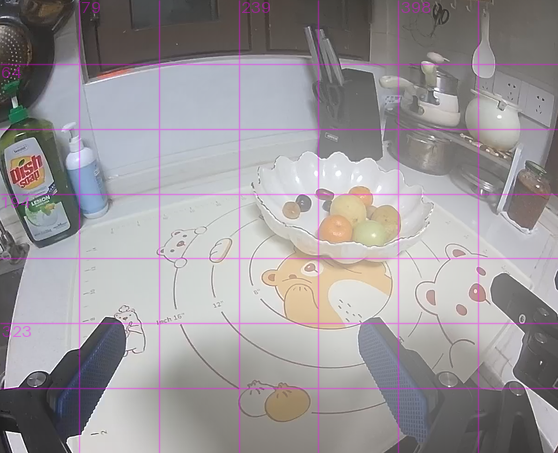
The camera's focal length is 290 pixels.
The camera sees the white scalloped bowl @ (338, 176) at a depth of 53.2cm.
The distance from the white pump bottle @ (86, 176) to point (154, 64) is 27.9cm.
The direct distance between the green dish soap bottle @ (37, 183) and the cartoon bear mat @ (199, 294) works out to 32.4cm.
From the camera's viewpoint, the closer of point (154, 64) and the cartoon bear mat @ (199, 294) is the cartoon bear mat @ (199, 294).
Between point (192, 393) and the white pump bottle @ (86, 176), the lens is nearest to point (192, 393).
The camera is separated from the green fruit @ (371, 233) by 36.4cm.
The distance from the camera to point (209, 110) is 54.4cm.
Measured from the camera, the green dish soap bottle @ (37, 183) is 32.8cm away.
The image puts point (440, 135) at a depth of 59.6cm.
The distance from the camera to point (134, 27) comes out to 42.0cm.
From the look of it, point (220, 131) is 58.1cm from the camera.
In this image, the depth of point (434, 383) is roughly 6.8cm.
